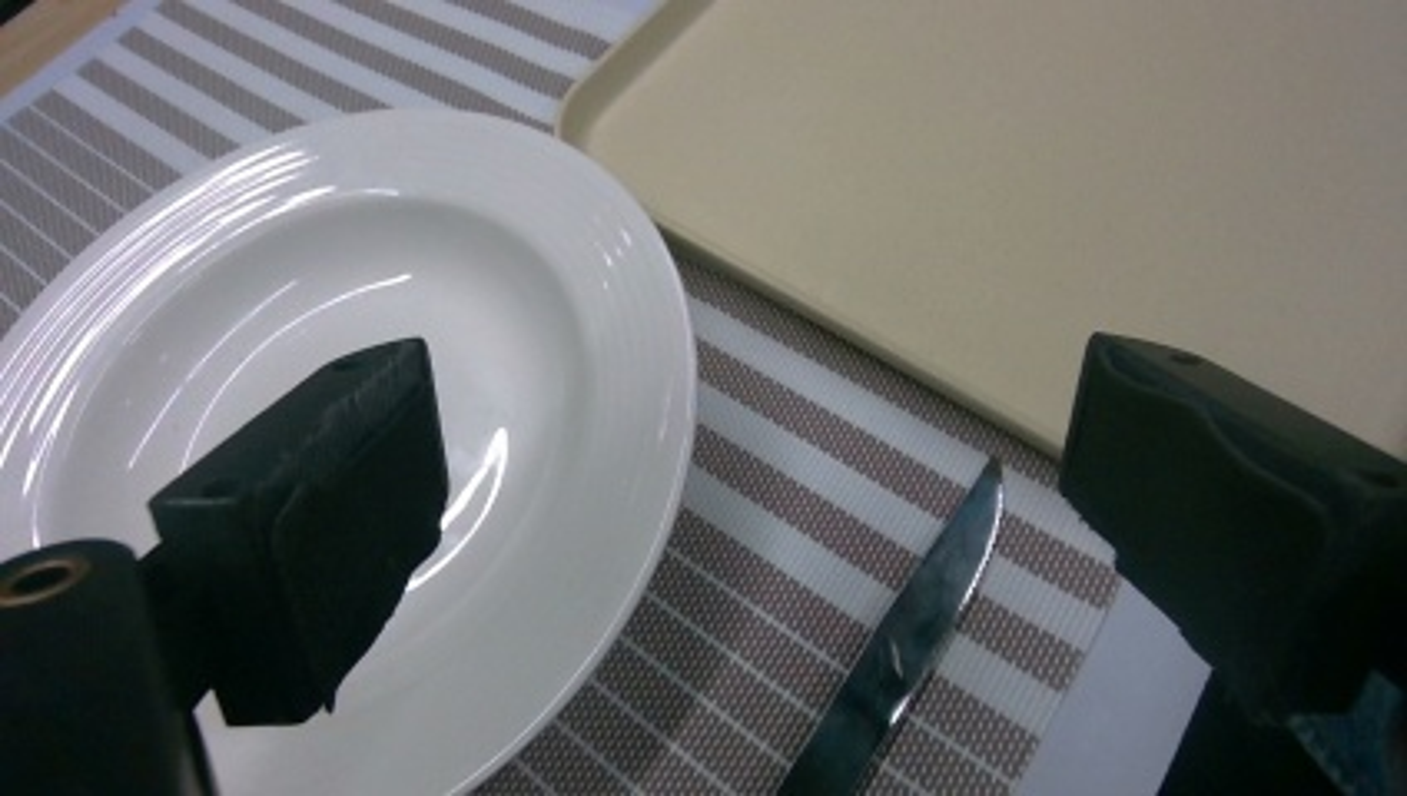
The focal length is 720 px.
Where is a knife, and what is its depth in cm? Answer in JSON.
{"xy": [904, 638], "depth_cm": 17.2}
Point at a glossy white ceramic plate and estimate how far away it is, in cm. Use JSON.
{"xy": [330, 296], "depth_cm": 22.9}
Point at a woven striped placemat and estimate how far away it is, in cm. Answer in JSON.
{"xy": [798, 499], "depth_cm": 19.3}
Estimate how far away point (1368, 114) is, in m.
0.220
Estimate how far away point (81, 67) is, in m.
0.320
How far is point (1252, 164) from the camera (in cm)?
21.8
